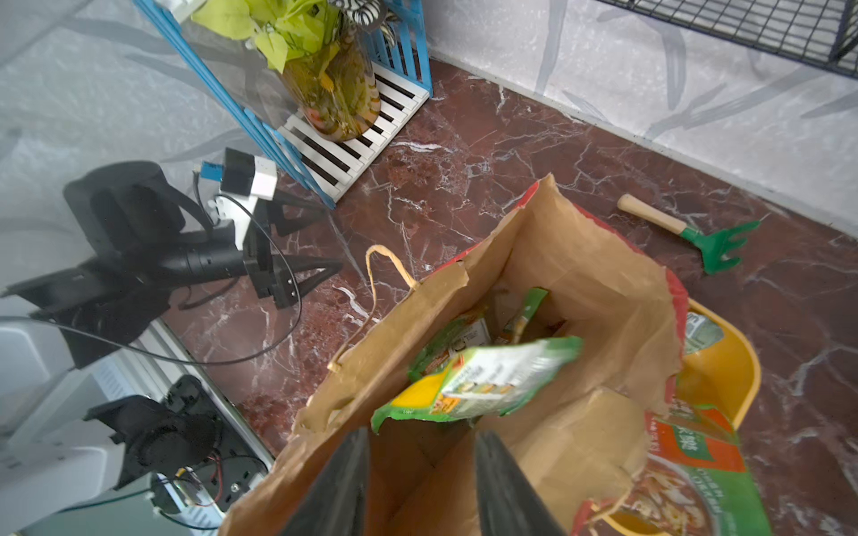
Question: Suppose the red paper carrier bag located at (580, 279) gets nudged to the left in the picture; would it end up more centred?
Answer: Yes

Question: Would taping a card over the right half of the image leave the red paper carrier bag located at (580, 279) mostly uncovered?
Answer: No

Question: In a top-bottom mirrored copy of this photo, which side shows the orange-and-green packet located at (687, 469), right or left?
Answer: Right

